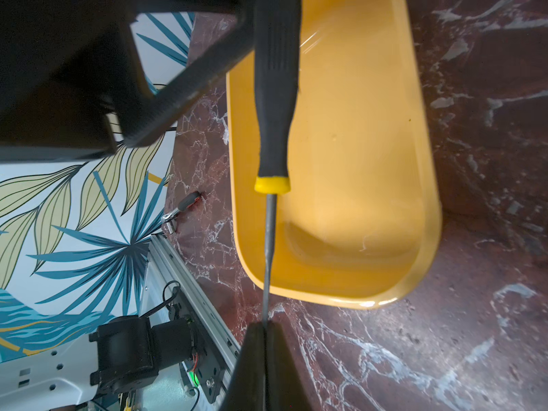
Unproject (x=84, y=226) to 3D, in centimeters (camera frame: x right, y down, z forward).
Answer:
(-44.1, 4.5, 51.2)

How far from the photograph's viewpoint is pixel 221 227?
14.49 inches

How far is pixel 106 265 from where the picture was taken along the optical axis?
0.574m

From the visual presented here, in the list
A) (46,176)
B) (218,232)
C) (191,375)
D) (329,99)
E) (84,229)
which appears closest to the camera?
(329,99)

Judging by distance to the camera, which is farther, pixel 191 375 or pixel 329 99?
pixel 191 375

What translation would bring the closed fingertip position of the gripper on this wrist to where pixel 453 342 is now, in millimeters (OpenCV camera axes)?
(121, 34, 62)

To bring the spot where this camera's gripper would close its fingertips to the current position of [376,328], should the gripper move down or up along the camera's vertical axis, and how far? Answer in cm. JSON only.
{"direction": "down", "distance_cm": 4.3}

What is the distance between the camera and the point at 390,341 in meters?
0.185

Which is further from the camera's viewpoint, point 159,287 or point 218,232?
point 159,287

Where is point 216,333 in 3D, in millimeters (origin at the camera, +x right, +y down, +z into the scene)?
(-92, 188, 363)

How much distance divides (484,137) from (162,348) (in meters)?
0.436

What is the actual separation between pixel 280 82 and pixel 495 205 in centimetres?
15.5

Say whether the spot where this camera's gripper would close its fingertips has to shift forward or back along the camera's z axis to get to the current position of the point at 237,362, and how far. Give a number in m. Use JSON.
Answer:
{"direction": "back", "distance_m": 0.023}

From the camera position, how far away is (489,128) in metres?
0.148

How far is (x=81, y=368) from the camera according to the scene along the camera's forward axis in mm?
268

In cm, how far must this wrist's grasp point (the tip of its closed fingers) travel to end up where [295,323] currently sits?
17.3

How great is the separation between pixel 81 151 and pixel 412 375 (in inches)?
9.17

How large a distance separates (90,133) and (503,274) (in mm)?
217

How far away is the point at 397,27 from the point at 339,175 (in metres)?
0.110

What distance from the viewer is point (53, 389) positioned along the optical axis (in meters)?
0.247

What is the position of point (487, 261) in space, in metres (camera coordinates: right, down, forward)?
(0.129, 0.032, 0.147)

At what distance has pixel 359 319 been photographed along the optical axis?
203mm

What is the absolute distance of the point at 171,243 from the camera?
51.8 cm

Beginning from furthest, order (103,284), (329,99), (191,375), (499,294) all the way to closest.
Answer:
(103,284)
(191,375)
(329,99)
(499,294)

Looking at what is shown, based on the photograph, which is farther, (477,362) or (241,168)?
(241,168)

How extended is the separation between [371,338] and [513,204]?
0.129 m

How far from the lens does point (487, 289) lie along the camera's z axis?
0.482ft
